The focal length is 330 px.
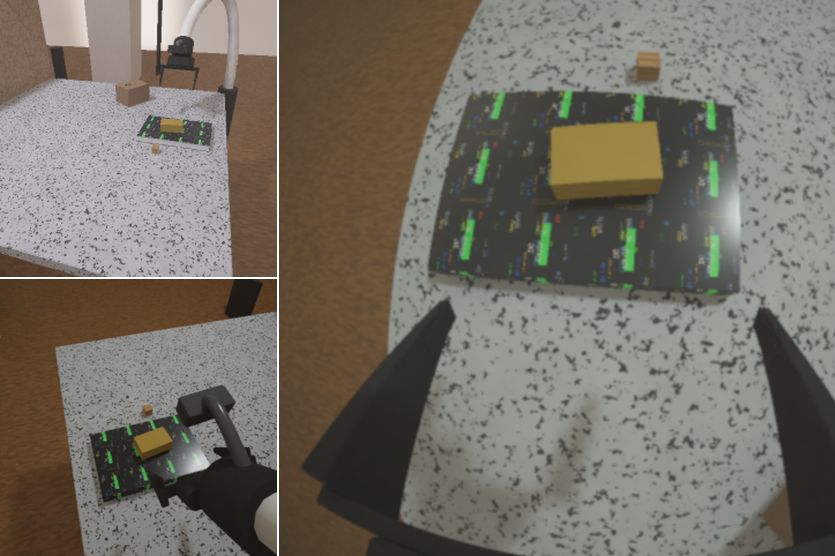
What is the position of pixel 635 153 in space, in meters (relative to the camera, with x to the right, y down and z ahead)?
(0.048, -0.079, 0.195)

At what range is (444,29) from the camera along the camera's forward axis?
1.121 m

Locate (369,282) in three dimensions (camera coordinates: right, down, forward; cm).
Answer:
(-62.4, 2.2, 99.0)

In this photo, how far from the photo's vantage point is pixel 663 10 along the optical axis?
0.862 ft

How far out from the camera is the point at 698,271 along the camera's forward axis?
0.204 meters

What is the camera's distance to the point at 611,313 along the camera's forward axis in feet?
0.758

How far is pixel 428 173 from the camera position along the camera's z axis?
10.79 inches

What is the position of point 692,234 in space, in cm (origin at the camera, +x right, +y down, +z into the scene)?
(9.0, -3.0, 20.8)

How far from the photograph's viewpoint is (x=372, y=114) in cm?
110.6

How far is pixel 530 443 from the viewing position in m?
0.229

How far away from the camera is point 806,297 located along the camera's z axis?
20.5 cm

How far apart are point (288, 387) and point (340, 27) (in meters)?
1.919

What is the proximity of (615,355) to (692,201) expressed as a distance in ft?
0.394

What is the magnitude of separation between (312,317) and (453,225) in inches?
46.22

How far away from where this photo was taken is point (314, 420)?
3.219ft

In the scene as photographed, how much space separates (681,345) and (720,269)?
60mm
